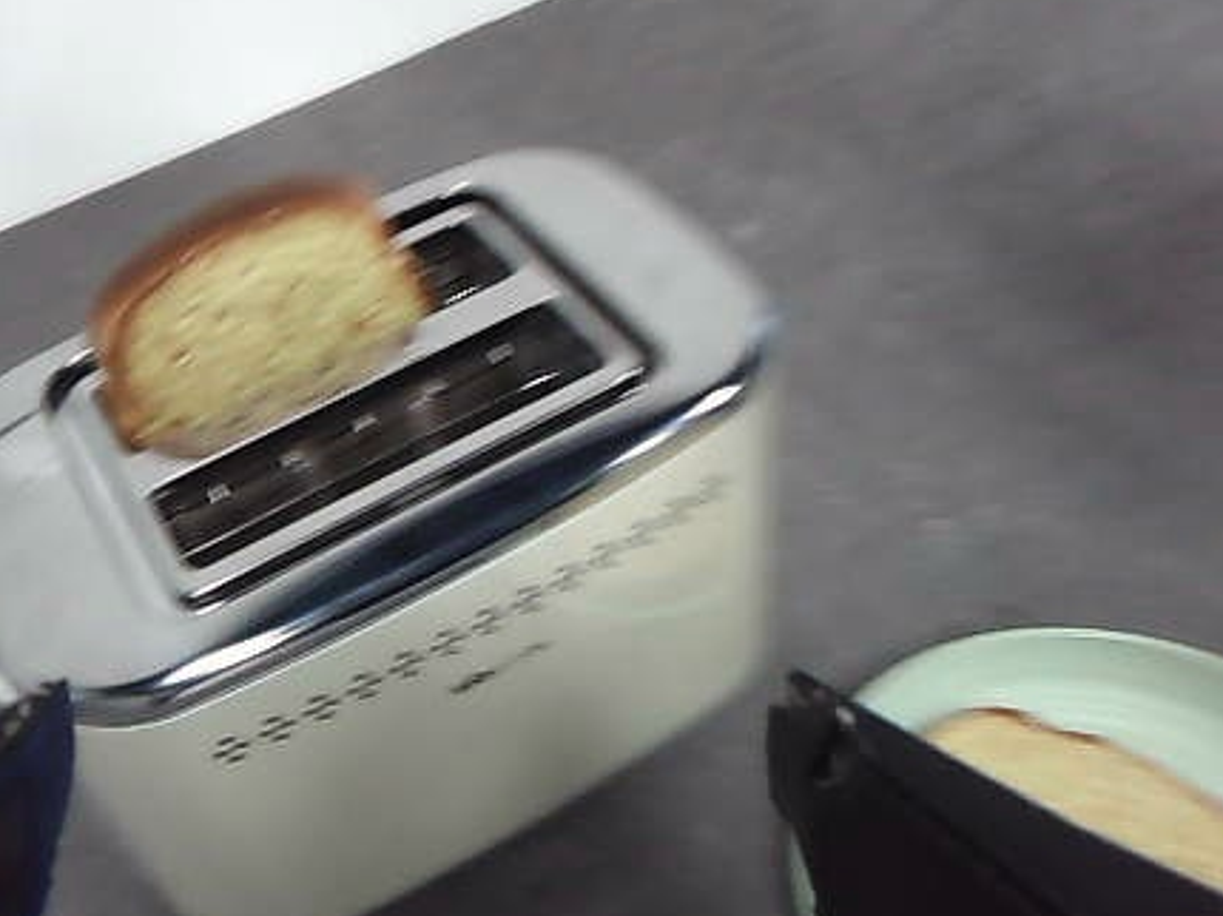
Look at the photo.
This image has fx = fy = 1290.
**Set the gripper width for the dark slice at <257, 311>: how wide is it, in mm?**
66 mm

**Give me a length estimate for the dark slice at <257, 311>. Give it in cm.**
9.8 cm

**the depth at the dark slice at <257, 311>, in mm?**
392 mm

